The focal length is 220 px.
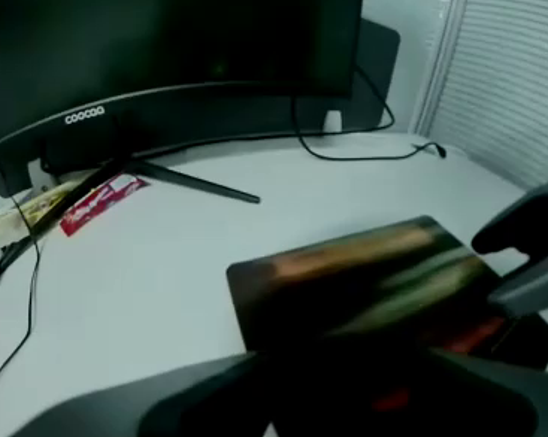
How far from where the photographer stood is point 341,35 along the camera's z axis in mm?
228

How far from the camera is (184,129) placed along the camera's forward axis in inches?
14.58

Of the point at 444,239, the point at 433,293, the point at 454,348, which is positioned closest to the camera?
the point at 454,348

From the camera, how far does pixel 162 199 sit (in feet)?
0.887

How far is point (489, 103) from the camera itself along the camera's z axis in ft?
1.255

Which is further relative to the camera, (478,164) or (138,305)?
(478,164)

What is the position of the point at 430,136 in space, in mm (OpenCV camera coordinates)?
(464, -269, 569)

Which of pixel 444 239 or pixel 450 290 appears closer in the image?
pixel 450 290

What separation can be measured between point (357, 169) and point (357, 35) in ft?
0.632

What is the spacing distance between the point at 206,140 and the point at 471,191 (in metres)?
0.474

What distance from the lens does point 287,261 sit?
186mm

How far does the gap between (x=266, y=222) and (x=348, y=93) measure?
0.664 ft

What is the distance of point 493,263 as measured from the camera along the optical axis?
0.169m

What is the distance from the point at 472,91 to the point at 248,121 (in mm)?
578

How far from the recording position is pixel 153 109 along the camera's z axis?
33.3 centimetres

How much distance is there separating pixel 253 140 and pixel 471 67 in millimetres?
598

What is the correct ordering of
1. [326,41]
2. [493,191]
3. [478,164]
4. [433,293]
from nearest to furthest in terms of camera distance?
1. [433,293]
2. [326,41]
3. [493,191]
4. [478,164]

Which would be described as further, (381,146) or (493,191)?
(381,146)

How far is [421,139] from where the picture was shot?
54.8cm

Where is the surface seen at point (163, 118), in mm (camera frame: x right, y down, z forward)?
(-179, -158, 347)

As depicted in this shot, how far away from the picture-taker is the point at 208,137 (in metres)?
0.394

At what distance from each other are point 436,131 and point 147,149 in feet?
2.376

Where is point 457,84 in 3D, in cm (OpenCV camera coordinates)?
(47.6, -39.5, 44.8)
